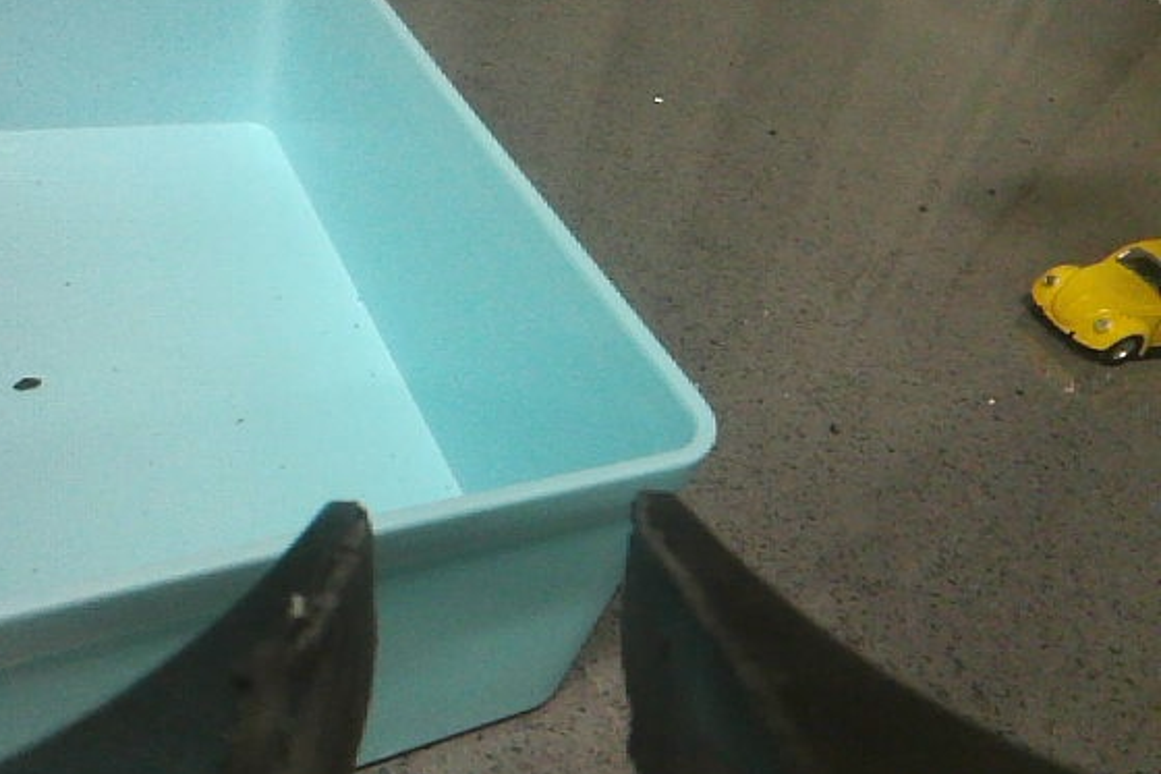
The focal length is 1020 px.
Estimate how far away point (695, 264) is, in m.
0.456
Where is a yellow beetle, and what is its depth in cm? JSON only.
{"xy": [1103, 306], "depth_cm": 45.7}
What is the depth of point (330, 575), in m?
0.091
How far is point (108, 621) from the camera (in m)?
0.158
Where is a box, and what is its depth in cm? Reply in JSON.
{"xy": [195, 270], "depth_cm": 37.1}
